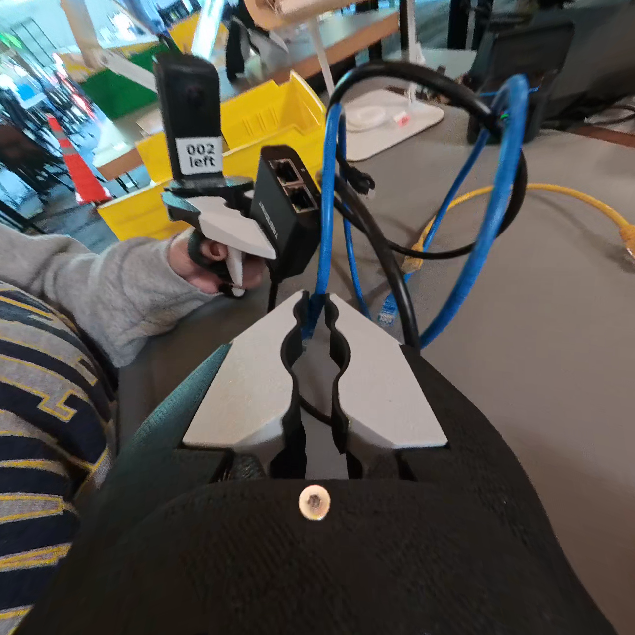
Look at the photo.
the switch located at [288, 209] to the yellow bin located at [268, 113] straight line (cm)	42.0
the switch located at [288, 209] camera distance (cm)	12.9
the yellow bin located at [268, 113] depth estimate (cm)	43.4
